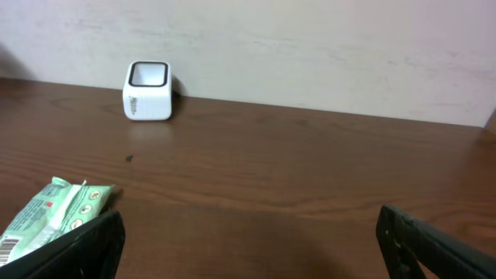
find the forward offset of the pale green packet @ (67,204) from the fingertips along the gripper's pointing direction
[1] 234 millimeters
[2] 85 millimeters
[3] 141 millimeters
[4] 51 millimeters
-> 3
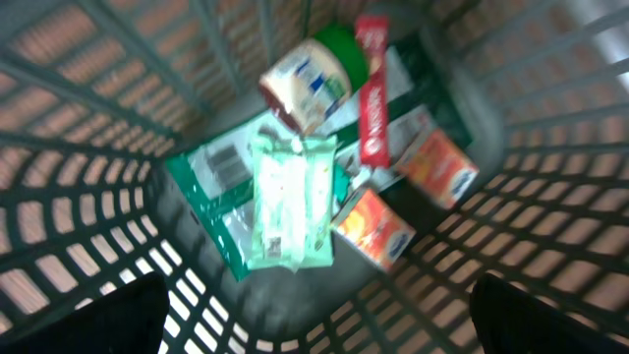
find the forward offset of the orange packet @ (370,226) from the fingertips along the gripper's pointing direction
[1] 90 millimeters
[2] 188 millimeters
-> 2
